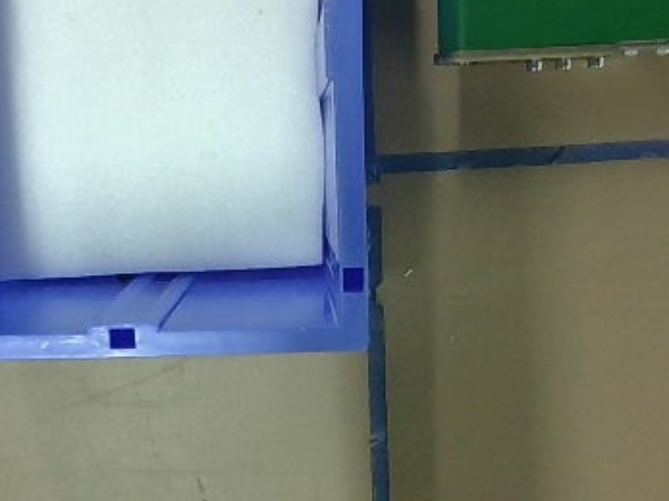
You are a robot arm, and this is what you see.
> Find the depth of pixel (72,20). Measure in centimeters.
44.3 cm
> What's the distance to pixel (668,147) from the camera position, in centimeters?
49.6 cm
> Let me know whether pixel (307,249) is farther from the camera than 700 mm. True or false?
false
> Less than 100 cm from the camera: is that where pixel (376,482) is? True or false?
true
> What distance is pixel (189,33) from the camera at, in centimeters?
44.7 cm
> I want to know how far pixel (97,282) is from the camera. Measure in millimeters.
458 mm
